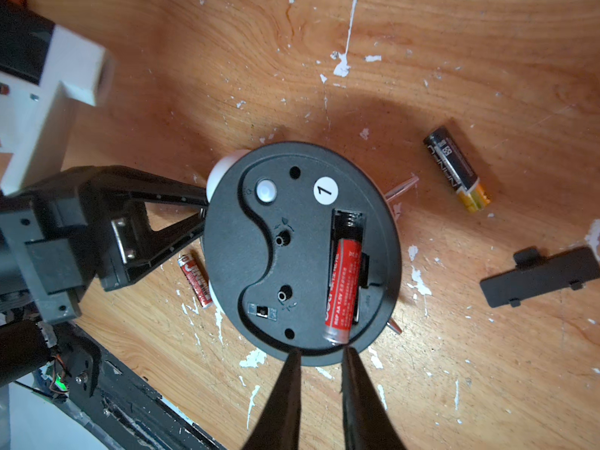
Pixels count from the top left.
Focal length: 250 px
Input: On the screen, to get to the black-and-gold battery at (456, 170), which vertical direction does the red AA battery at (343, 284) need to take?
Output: Up
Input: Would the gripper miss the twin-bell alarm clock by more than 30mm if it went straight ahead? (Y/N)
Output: N
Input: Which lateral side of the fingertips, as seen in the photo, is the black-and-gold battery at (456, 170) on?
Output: Right
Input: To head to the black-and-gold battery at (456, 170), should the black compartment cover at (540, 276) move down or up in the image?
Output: Up
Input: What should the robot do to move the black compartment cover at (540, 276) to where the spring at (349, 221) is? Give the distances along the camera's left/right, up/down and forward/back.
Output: Left: 110mm, then up: 29mm, then back: 16mm
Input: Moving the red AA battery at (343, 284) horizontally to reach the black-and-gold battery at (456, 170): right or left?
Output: Right
